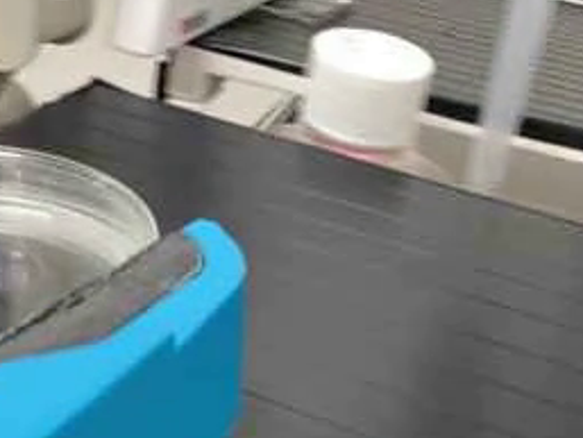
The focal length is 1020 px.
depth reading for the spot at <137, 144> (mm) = 303
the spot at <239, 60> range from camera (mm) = 392
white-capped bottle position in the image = <373, 87>
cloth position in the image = Not in frame.
